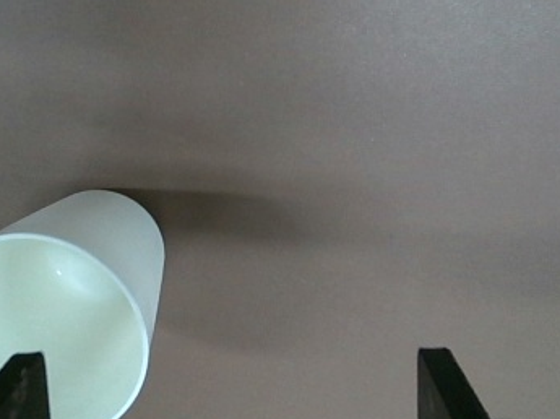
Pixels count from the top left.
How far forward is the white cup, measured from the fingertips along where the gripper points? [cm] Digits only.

12.1

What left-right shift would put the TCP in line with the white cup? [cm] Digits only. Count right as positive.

-8.3

